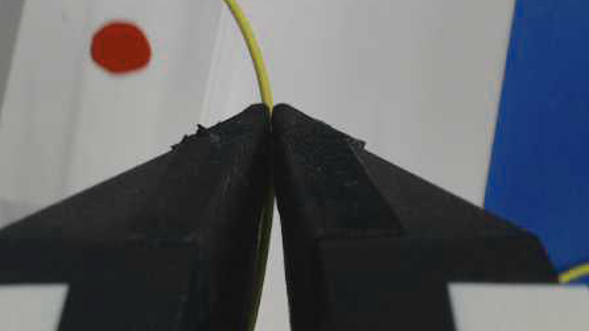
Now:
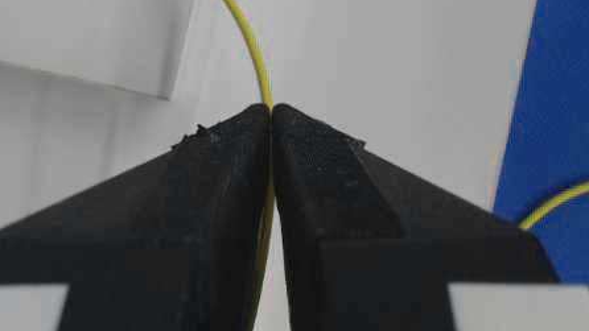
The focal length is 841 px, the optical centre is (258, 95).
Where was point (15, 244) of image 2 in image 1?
on the gripper
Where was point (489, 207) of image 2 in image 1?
hidden
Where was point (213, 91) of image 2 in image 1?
hidden
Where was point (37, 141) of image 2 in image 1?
hidden
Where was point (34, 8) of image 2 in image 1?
[59, 160]
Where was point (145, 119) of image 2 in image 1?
hidden
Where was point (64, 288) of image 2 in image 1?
on the gripper
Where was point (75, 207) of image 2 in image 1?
on the gripper
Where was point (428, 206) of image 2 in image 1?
on the gripper
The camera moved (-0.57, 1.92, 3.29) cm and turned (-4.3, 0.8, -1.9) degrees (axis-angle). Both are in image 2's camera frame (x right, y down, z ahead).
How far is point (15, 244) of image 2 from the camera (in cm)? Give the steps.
In image 1: it moves with the camera, so can't triangulate
Depth ≈ 7.6 cm
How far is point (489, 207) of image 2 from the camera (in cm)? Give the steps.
In image 1: hidden, so can't triangulate
Depth ≈ 22.7 cm
